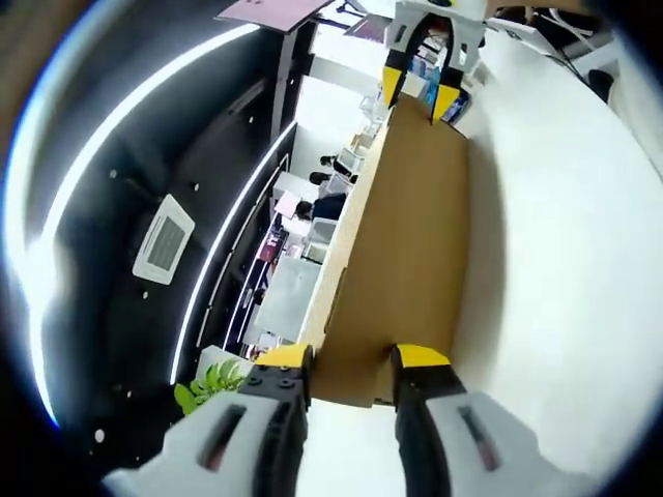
Tell me the distance from the camera to the spot at 242,140. I'd estimate 314cm.
is the spot at 217,353 more distant from the lens than the spot at 374,68
(yes/no) Yes
Looking at this photo, what's the depth of the spot at 229,100? 222cm or so.
The spot at 231,340 and the spot at 499,237: which of them is farther from the lens? My answer is the spot at 231,340.
Give the depth of the spot at 395,247 relative to the camera. Close to 14cm.
Any idea how far the spot at 229,100 is from the spot at 395,247? Roughly 346cm in a straight line.
